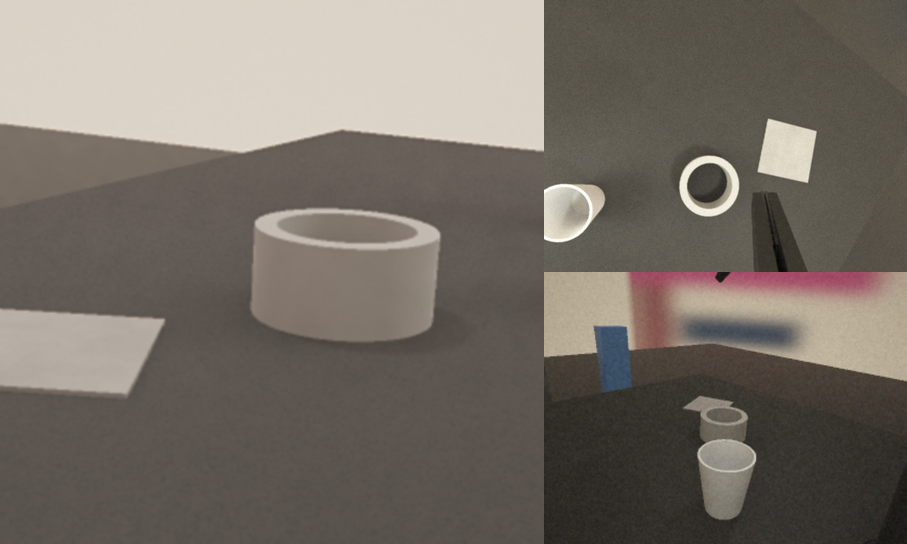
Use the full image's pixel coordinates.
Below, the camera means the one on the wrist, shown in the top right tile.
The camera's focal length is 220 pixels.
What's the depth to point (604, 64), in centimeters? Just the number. 40.5
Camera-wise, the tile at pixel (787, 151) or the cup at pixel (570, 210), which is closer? cup
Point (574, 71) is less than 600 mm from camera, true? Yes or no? Yes
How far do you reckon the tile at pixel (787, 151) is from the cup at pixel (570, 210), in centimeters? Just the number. 39.6
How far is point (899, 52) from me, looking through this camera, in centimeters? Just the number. 132.6
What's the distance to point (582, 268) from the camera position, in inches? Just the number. 14.7
